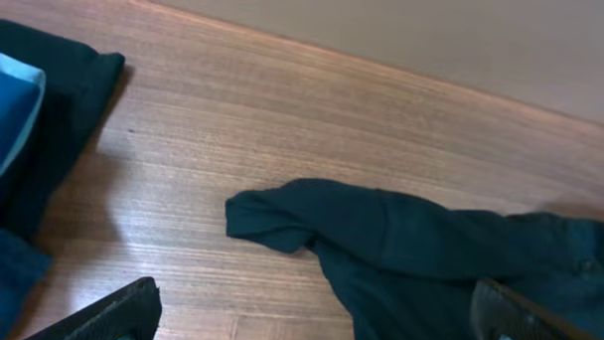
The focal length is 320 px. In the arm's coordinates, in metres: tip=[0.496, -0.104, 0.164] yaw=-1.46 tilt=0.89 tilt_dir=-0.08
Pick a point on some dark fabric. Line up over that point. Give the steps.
Dark fabric: pixel (82, 71)
Going straight down, the gripper lands at: (266, 310)
Gap right in the picture: about -0.170 m
Gap up in the picture: about 0.186 m
Picture right, in the arm's axes = (cos(yaw), sin(yaw)) = (cos(-1.46), sin(-1.46)) = (0.111, -0.994)
Picture up, in the arm's axes = (-sin(yaw), cos(yaw)) = (0.994, 0.111)
Move = gap right * picture right + gap up * picture up = -0.170 * (0.111, -0.994) + 0.186 * (0.994, 0.111) = (0.166, 0.190) m
Goal = tip + move = (0.496, -0.104) + (0.166, 0.190) = (0.662, 0.086) m
Distance to move = sqrt(0.166^2 + 0.190^2) = 0.252 m
Lined up before moving (within 0.02 m)? 0.252 >= 0.02, so no
